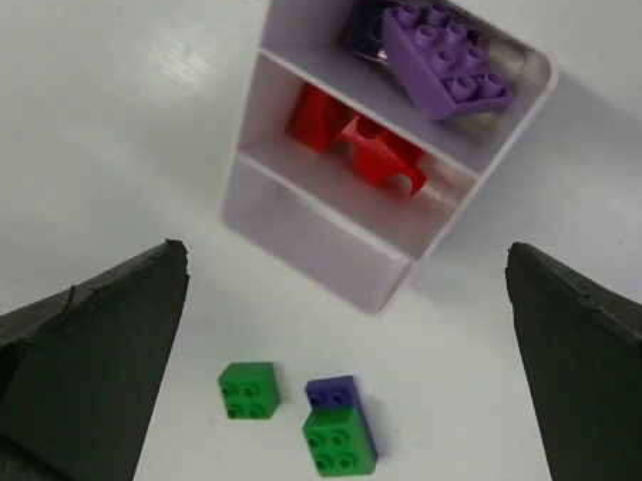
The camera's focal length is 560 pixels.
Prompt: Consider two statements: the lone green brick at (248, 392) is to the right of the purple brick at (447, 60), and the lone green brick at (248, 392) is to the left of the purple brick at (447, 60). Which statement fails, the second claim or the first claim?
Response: the first claim

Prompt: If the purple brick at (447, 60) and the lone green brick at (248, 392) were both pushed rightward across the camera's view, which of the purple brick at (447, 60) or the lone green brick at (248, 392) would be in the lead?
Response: the purple brick

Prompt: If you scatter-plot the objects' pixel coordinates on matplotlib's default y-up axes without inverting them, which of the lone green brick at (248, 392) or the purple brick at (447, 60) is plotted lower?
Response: the purple brick

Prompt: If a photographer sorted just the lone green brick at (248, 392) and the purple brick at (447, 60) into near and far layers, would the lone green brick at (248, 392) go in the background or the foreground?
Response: the background

